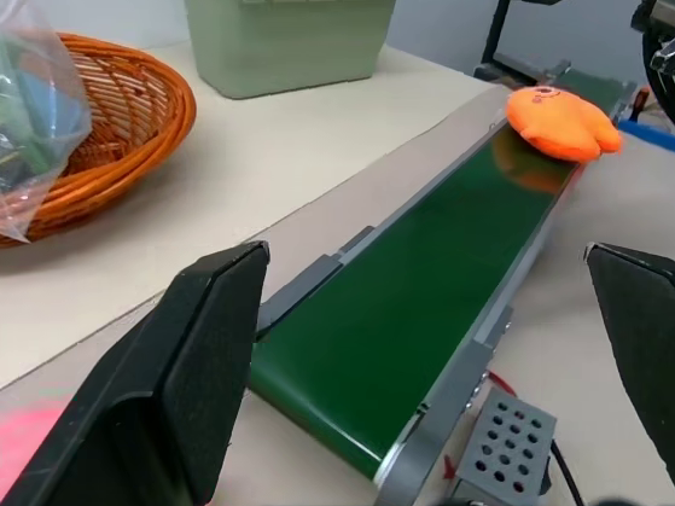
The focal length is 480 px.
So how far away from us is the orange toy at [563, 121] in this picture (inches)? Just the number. 16.0
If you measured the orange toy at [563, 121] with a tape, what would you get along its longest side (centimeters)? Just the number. 10.5
